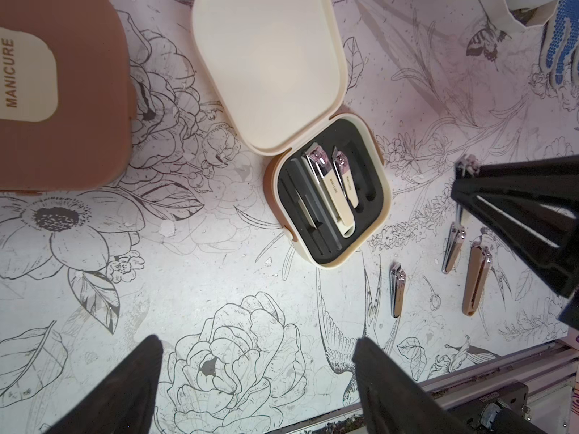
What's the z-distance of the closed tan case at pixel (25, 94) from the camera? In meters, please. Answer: 0.108 meters
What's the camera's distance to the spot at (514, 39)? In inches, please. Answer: 13.5 inches
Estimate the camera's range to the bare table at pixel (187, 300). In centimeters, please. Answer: 18.3 centimeters
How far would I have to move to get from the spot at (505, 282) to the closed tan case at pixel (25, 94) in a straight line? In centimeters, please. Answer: 55.4 centimeters
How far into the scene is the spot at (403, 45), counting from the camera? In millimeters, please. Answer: 258 millimeters
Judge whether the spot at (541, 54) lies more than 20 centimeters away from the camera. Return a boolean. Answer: true
